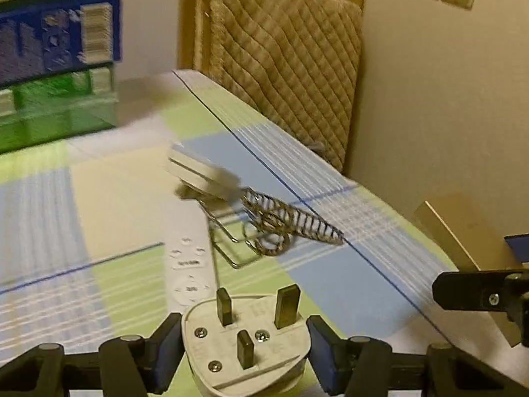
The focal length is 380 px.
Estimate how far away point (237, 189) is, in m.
0.377
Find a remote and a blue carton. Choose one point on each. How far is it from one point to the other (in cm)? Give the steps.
Remote: at (190, 278), depth ~ 28.3 cm
Blue carton: at (18, 46), depth ~ 34.7 cm
Gap across the image ~ 34.6 cm
Depth gap = 34.7 - 28.3 = 6.4 cm
Distance = sqrt(gap across the image**2 + depth gap**2) = sqrt(34.6**2 + 6.4**2) = 35.2 cm
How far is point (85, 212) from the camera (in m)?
0.350
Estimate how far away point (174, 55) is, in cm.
70.3
